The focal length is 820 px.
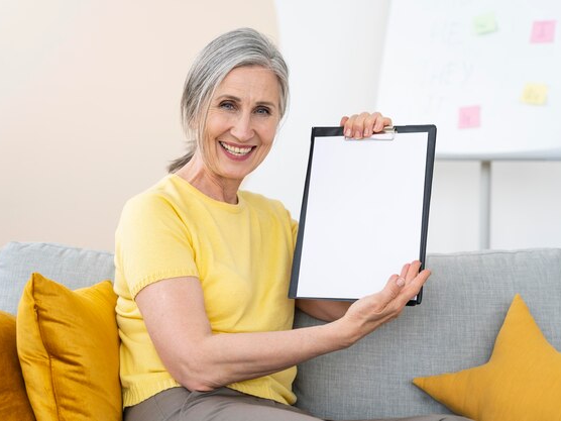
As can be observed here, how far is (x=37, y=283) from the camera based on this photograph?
1.51 metres

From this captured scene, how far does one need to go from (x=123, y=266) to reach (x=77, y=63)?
2251mm

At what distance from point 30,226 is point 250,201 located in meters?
2.03

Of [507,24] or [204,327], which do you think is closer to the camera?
[204,327]

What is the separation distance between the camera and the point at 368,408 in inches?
73.1

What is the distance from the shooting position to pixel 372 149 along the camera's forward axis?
1806 mm

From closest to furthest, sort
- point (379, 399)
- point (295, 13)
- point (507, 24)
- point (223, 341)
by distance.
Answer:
1. point (223, 341)
2. point (379, 399)
3. point (507, 24)
4. point (295, 13)

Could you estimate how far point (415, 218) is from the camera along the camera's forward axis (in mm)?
1710

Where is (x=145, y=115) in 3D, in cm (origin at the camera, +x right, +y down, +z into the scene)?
(-60, -42, 365)

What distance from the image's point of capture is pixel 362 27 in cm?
353

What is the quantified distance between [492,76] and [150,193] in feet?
5.89

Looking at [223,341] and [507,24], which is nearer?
[223,341]

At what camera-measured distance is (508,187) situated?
11.0 feet

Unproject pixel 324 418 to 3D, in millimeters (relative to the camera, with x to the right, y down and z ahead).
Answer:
(101, 478, 1878)

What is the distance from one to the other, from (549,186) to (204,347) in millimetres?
2212

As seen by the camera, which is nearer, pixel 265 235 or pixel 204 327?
pixel 204 327

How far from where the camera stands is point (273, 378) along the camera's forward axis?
1.76 m

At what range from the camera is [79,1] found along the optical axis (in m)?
3.67

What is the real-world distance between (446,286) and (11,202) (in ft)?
7.82

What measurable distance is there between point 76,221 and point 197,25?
1025mm

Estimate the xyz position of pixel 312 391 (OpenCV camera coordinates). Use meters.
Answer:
(0.07, 0.42, 1.89)

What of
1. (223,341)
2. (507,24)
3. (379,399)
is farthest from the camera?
(507,24)

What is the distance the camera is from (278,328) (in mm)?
1783
